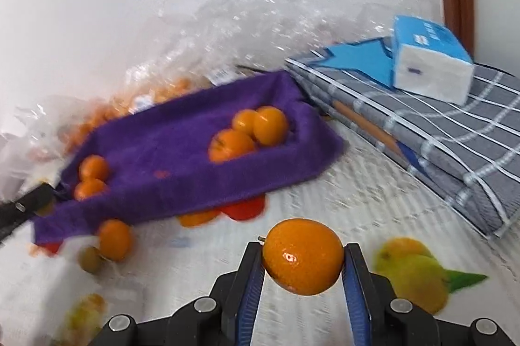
the small orange at column 303, row 253 broader than 0.52 in
Yes or no?
Yes
What's the depth to the grey checked cloth? Round it.
8 in
Can you tell how far the small orange at column 303, row 253 is from the camera? Round it.
4 in
